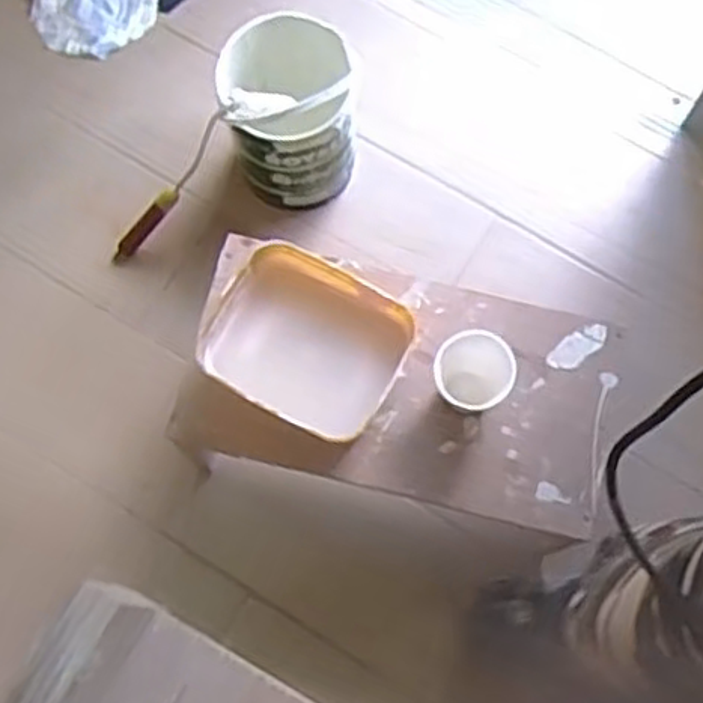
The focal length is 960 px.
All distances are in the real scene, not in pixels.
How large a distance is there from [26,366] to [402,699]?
2.105ft

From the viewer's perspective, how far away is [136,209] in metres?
1.312

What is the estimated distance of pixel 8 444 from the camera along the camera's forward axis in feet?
4.110

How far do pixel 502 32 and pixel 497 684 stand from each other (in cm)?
89.7

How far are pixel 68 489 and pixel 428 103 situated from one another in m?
0.715

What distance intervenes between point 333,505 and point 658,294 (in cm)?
51.6

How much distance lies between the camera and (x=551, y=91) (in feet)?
4.506

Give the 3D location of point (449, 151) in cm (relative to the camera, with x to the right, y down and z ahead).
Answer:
(13.7, -28.1, 133.8)

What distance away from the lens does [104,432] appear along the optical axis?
1.250 meters

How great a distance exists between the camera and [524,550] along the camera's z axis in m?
1.166

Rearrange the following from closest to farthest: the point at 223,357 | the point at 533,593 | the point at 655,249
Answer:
the point at 223,357 < the point at 533,593 < the point at 655,249

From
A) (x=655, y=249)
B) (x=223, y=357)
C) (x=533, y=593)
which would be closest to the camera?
(x=223, y=357)

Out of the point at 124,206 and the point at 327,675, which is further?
the point at 124,206

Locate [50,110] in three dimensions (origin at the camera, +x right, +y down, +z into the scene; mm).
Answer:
(-423, -339, 1361)

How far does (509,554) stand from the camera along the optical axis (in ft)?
3.831

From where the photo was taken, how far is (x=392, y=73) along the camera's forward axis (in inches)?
53.95

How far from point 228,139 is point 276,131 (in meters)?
0.182

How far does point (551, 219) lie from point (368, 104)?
30.5 cm

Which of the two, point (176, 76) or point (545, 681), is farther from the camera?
point (176, 76)

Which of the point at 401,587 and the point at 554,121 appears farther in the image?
the point at 554,121

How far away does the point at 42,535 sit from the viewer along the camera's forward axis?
121.4 cm

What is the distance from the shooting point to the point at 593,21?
4.956 ft

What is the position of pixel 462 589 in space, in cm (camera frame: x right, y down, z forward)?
(13.6, 29.1, 117.6)
